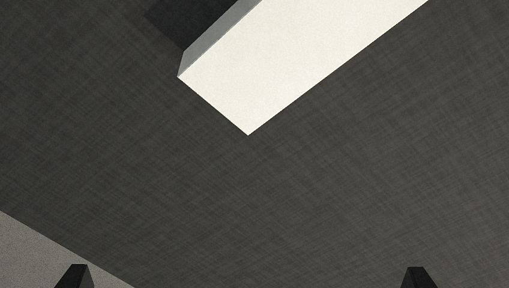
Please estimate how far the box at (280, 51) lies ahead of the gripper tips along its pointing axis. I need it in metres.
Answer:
about 0.230 metres
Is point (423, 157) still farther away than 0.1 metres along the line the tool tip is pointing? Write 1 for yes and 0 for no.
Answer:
1
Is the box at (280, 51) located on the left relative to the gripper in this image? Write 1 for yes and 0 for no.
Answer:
0
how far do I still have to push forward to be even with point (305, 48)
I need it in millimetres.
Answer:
about 230 millimetres
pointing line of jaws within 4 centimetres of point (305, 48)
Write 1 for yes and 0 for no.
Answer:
0
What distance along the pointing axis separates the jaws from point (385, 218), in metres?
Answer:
about 0.277 metres
